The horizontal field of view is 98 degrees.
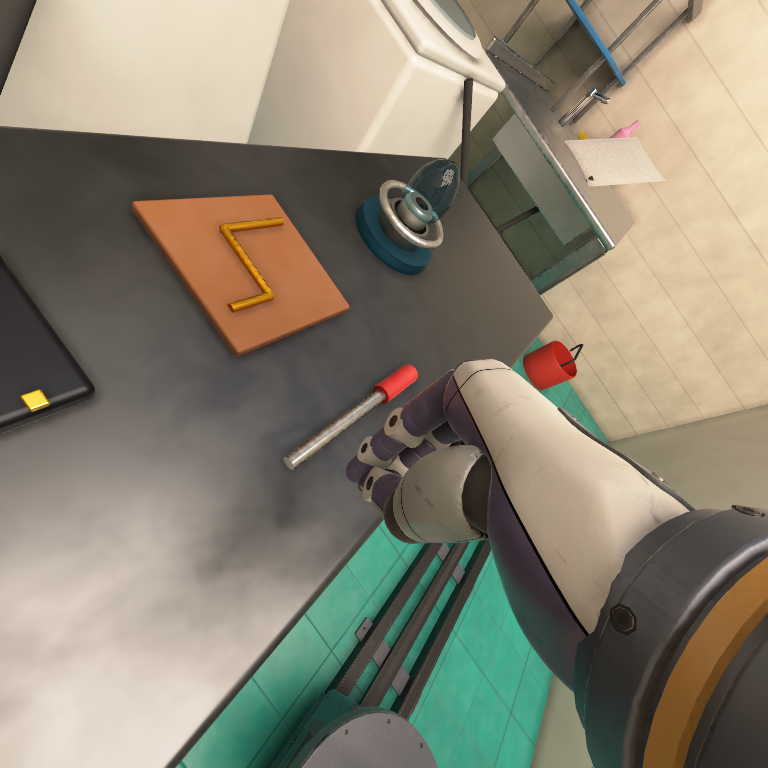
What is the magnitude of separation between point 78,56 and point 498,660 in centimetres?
199.1

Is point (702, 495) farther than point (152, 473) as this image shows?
Yes

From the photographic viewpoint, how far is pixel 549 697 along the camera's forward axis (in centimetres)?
135.5

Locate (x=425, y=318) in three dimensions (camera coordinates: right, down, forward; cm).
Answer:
(5.3, -8.3, 42.6)

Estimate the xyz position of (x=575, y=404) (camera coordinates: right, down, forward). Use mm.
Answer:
(1472, 158, 2569)

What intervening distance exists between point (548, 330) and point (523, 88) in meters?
1.544

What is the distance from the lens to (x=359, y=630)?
1034 millimetres

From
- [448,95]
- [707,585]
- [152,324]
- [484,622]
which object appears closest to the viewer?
[707,585]

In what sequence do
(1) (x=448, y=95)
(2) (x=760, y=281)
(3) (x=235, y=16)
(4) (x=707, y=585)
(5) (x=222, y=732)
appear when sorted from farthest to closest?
(2) (x=760, y=281), (1) (x=448, y=95), (5) (x=222, y=732), (3) (x=235, y=16), (4) (x=707, y=585)

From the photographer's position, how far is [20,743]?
0.142 metres

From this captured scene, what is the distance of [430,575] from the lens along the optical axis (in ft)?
4.153

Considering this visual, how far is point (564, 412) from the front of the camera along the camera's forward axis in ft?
0.336

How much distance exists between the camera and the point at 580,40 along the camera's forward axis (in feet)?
5.983

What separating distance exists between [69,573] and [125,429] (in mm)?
77

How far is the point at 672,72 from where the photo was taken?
1684mm

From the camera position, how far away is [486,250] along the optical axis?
0.616m

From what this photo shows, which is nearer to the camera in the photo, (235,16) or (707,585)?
(707,585)

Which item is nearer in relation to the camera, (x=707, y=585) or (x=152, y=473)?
(x=707, y=585)

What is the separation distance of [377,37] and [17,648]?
1.300 m

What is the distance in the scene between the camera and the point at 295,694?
35.10 inches

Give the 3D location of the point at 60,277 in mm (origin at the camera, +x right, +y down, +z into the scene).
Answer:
(-208, -69, 215)

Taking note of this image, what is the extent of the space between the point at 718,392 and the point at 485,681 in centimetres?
222.3

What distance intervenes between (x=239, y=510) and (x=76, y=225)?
0.746ft
